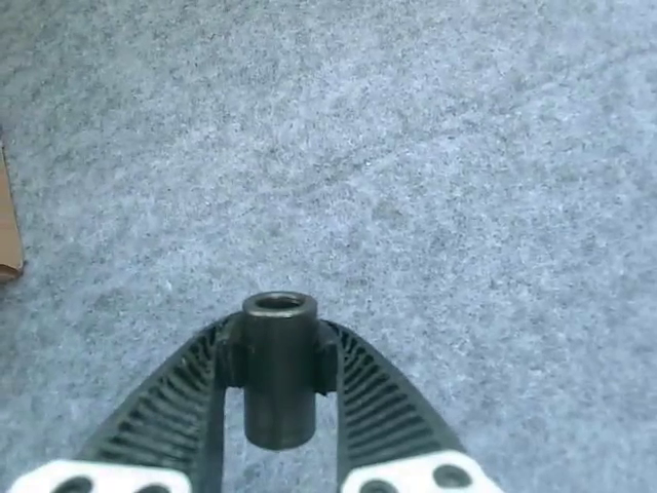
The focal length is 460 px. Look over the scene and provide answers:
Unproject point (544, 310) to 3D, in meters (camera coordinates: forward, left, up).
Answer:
(0.154, -0.069, -0.021)

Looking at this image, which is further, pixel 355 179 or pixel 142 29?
pixel 142 29

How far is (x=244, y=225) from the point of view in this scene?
7.26 inches

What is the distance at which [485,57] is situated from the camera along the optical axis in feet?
0.621

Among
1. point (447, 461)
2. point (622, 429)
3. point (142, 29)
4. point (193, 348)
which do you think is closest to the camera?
point (447, 461)

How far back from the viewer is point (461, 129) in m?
0.181

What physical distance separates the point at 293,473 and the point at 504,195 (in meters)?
0.120

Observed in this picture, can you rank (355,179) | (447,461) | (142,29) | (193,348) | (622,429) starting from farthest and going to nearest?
(142,29)
(355,179)
(622,429)
(193,348)
(447,461)

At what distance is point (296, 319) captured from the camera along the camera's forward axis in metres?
0.113

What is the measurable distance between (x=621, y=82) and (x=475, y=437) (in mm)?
141

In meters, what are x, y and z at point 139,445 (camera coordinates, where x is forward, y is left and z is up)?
(0.082, 0.035, -0.035)

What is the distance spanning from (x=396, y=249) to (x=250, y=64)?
111 millimetres

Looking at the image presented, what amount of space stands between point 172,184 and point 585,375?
0.556 feet

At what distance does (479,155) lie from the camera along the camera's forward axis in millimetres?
176

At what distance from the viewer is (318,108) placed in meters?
0.196

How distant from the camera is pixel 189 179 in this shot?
0.196 meters

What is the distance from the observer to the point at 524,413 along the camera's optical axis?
0.475 ft

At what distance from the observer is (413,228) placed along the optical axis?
0.561 ft

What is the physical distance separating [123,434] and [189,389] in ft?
0.054

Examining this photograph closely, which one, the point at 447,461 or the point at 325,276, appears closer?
the point at 447,461

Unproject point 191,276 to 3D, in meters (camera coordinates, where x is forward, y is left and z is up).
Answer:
(0.181, 0.057, -0.012)

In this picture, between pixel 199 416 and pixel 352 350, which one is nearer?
pixel 199 416

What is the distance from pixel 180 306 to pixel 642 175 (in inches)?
6.87
